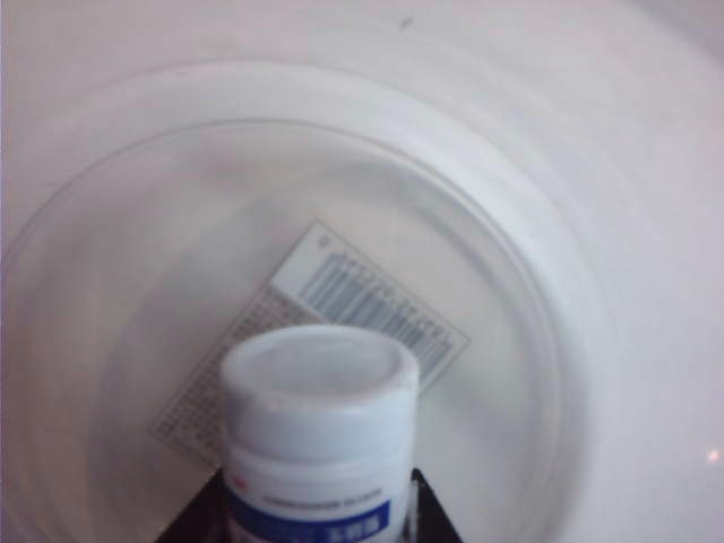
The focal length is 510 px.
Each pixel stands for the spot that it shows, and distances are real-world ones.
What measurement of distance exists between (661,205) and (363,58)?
0.232 feet

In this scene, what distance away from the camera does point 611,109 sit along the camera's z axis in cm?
10.9

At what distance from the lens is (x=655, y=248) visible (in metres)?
0.111

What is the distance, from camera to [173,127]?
11.5 centimetres

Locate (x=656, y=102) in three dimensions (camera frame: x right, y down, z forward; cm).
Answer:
(6.0, -3.5, 10.8)

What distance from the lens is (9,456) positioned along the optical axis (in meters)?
0.131

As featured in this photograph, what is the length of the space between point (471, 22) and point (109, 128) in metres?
0.083

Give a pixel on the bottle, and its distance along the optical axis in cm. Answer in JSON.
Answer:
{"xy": [317, 419], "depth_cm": 7.6}

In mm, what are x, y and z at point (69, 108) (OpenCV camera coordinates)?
(-68, -37, 118)

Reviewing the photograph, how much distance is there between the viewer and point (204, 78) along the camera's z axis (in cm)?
11.4

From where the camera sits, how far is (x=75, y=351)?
124mm

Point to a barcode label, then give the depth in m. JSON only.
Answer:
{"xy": [373, 300], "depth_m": 0.116}

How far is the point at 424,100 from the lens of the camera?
0.110 metres

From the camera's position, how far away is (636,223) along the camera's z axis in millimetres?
110

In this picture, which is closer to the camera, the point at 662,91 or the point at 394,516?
the point at 394,516

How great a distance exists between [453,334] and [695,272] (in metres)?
0.053

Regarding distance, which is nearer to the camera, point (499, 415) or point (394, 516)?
point (394, 516)

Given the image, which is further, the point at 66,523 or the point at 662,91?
the point at 66,523
